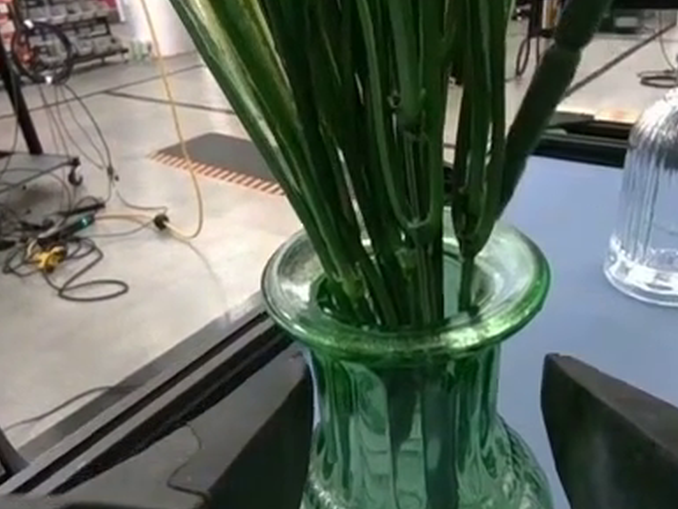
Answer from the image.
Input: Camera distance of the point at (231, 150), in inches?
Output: About 130.1 in.
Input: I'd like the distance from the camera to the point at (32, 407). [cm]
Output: About 157.0 cm.
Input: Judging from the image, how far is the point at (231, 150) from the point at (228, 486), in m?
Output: About 3.352 m.
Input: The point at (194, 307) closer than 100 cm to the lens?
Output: No.
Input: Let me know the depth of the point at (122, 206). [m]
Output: About 2.742 m.
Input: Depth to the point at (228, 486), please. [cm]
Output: About 6.2 cm.
